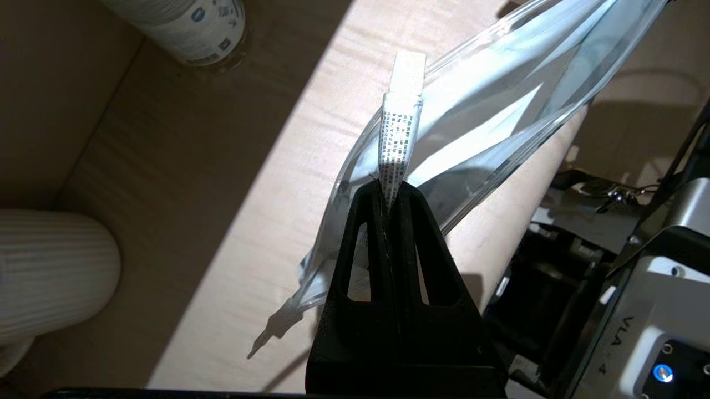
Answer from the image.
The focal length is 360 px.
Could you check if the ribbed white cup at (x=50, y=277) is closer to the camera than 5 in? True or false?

False

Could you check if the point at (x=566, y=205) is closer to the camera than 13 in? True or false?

False

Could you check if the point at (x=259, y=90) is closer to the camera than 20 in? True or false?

True

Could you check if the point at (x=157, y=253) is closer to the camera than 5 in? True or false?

False

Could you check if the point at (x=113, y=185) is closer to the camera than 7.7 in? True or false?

False

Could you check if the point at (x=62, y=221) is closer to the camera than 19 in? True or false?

True

